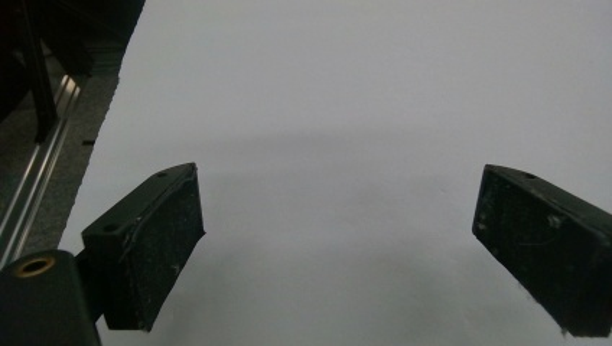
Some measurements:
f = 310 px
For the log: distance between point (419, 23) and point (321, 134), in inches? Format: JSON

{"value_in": 4.8}

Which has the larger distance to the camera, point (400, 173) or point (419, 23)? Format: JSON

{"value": "point (419, 23)"}

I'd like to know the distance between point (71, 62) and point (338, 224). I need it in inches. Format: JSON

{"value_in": 54.0}

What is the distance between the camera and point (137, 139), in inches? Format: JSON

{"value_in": 5.9}

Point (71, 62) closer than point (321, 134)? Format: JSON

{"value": false}

